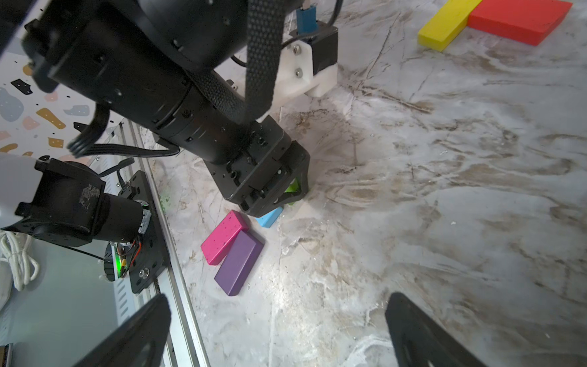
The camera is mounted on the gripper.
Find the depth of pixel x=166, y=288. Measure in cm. 29.6cm
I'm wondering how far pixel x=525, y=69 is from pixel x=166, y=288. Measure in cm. 44.3cm
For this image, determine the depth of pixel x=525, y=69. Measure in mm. 203mm
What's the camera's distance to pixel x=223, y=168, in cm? 17.5cm
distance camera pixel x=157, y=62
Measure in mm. 109mm
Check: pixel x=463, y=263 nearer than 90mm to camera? No
